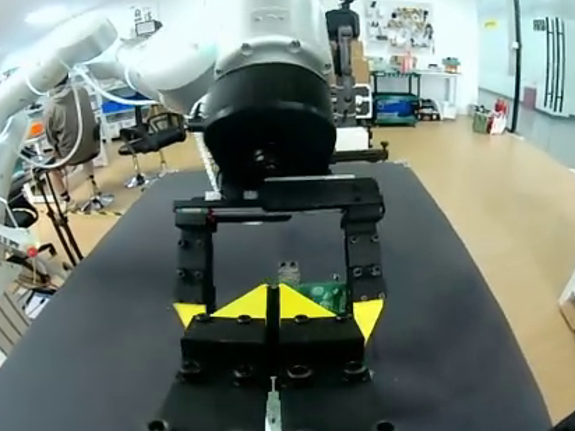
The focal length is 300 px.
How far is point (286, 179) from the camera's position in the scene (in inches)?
7.21

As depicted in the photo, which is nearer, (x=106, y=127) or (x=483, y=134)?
(x=483, y=134)

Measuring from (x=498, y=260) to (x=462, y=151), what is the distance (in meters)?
1.805

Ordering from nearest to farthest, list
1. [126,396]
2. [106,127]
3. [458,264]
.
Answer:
1. [126,396]
2. [458,264]
3. [106,127]

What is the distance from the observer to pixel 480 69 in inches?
140.71

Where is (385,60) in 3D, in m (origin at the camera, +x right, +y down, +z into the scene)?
(1.435, -2.194, 3.649)

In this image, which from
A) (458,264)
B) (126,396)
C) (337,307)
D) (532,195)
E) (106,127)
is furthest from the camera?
(106,127)

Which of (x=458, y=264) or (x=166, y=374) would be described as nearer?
(x=166, y=374)

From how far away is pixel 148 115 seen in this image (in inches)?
97.67

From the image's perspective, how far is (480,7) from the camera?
3.000 m

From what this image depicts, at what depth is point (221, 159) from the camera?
0.553ft

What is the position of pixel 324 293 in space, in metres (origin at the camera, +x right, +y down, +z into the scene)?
(0.027, 0.057, 0.208)

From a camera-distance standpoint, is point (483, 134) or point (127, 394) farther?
point (483, 134)

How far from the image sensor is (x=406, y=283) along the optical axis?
38.4 centimetres

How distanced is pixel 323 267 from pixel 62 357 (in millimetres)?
409

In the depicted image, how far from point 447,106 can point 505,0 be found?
201.4 centimetres

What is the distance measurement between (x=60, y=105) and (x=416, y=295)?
245.3 centimetres

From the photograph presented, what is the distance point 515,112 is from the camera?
3092mm

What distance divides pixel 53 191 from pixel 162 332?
138.2 cm

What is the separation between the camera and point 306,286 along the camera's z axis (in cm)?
20.9

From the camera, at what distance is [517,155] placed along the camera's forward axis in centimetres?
250.5

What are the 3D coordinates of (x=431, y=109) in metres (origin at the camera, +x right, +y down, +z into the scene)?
(2.111, -1.489, 3.713)

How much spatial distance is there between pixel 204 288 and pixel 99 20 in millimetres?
581
